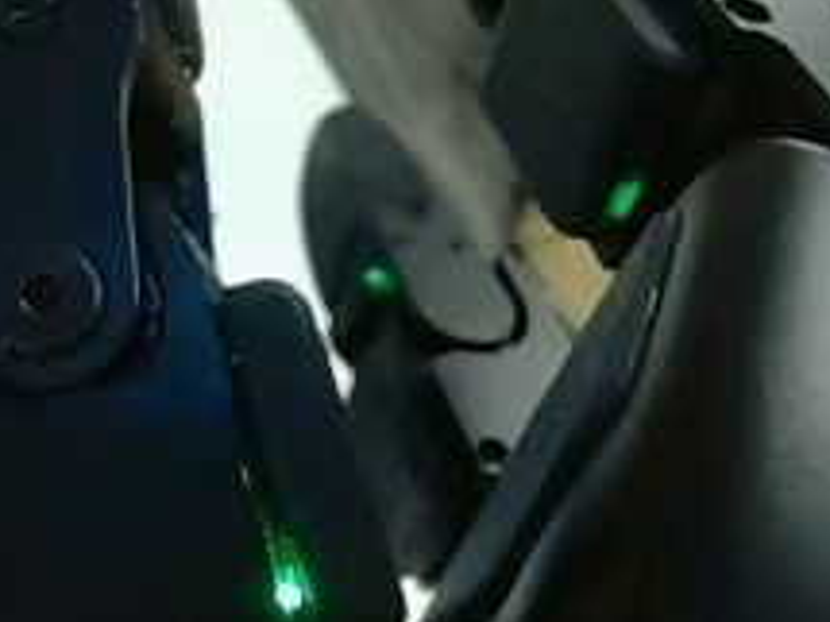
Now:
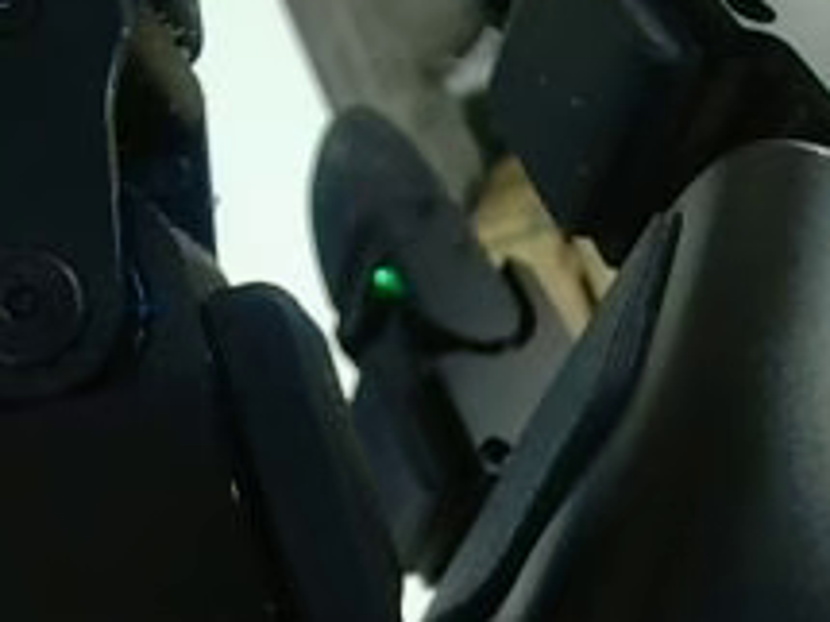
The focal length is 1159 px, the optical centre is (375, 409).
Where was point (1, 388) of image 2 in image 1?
moved
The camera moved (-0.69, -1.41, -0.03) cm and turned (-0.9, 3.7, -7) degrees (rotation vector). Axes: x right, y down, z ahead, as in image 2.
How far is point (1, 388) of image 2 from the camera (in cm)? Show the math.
Match in image 1: it moved, so can't triangulate
Depth by eye ~ 7.2 cm
